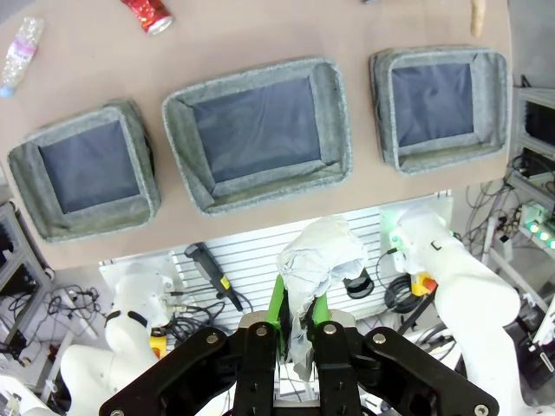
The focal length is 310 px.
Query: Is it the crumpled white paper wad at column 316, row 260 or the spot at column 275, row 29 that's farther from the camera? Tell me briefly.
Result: That's the spot at column 275, row 29.
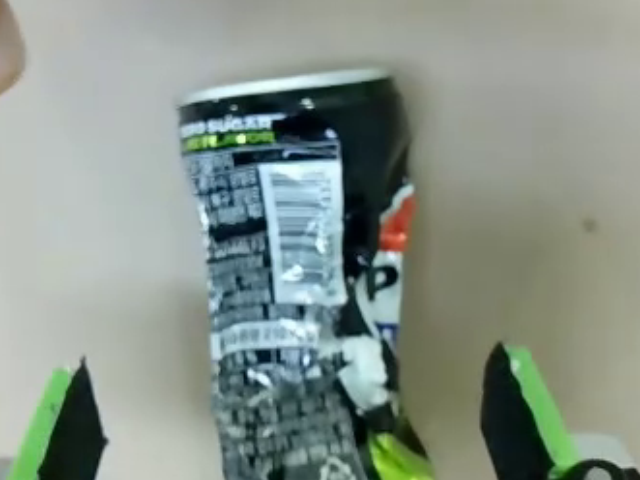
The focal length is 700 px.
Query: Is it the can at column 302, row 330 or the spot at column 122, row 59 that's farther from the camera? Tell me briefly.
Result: That's the spot at column 122, row 59.
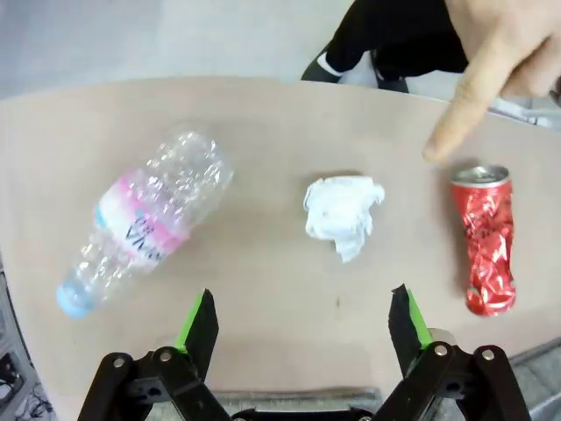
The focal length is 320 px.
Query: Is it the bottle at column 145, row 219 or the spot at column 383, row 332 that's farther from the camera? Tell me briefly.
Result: That's the spot at column 383, row 332.
